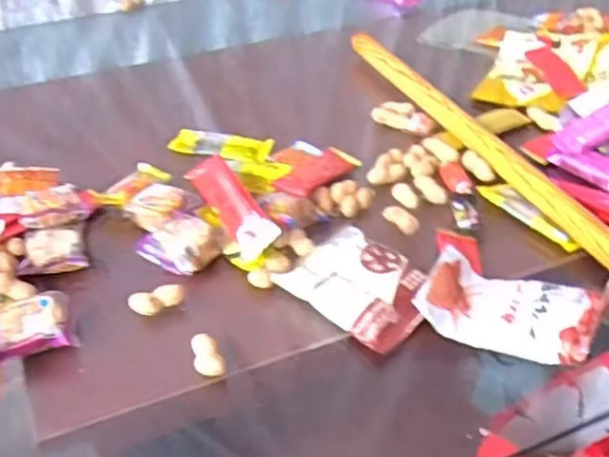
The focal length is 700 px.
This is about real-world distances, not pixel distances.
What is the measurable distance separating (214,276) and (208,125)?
58.8 centimetres

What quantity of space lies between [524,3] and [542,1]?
0.033 meters

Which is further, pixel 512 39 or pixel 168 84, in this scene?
pixel 168 84

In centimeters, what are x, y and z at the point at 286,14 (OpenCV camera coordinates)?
(-2.7, -32.5, 106.0)

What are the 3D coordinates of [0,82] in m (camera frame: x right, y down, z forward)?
(-0.423, -0.204, 0.970)

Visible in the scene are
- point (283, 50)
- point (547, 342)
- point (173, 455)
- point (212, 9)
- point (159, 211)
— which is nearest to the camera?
point (547, 342)

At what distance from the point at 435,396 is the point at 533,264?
354mm

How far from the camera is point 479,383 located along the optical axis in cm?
87.9

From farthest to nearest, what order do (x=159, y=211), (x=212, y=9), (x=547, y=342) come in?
(x=212, y=9) → (x=159, y=211) → (x=547, y=342)

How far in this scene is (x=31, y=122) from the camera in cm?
101.1

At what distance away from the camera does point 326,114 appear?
120.0 centimetres

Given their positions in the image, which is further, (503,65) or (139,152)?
(139,152)

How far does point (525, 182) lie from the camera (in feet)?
1.990

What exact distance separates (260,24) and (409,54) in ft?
0.879

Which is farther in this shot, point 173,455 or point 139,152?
point 139,152

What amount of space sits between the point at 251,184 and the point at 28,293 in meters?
0.201

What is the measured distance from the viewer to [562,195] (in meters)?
0.576

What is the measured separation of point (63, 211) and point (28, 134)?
1.700 ft

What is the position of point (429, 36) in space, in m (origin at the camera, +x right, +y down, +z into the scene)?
(0.210, -0.322, 1.168)

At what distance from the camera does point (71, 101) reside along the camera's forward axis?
3.347 feet

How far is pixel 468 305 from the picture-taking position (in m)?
0.509

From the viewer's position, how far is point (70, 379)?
1.557 ft

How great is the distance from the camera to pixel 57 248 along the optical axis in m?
0.546
